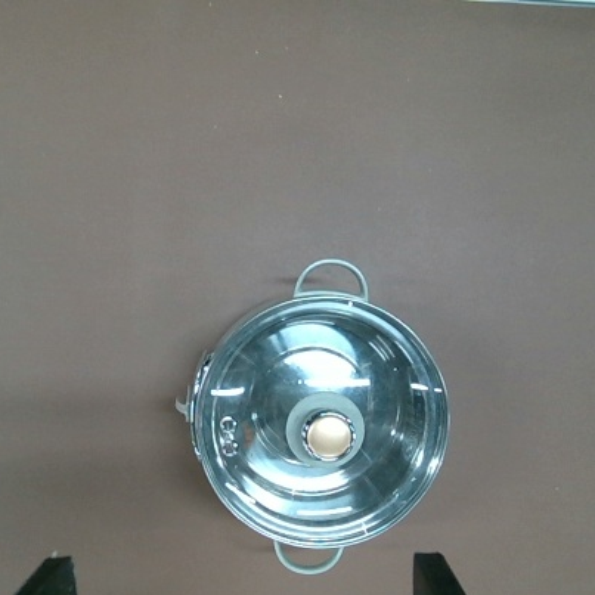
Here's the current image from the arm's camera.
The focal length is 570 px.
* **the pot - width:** 9.7 inches
